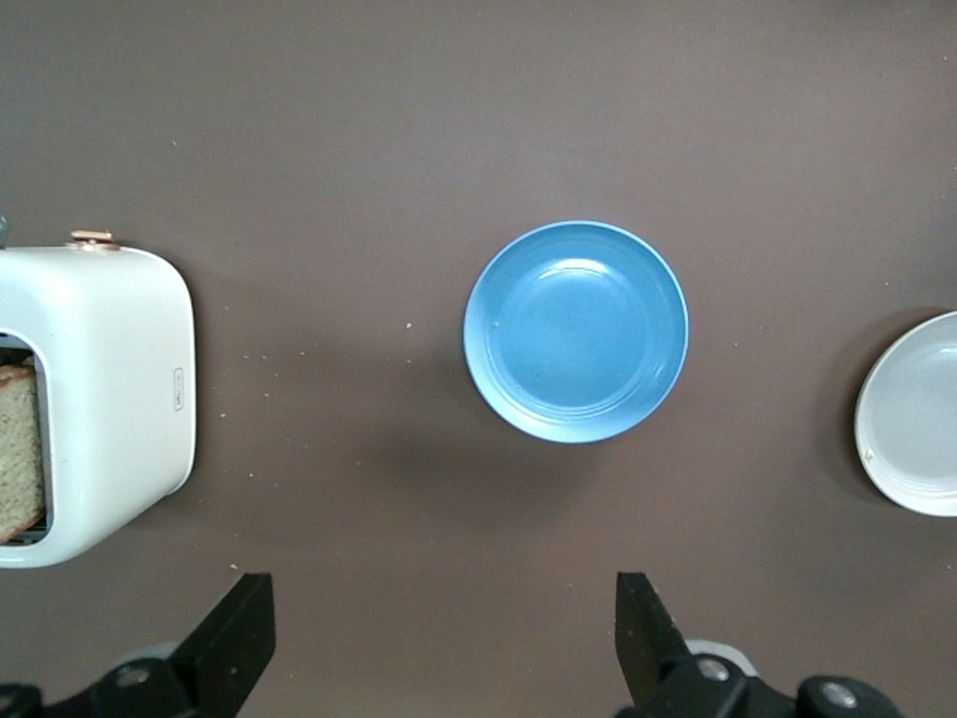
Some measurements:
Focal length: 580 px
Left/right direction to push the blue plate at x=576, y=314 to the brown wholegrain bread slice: left.
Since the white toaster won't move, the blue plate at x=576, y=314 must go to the left in the image to meet it.
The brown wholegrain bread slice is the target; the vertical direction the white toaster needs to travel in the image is down.
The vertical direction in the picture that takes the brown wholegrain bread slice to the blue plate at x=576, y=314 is up.
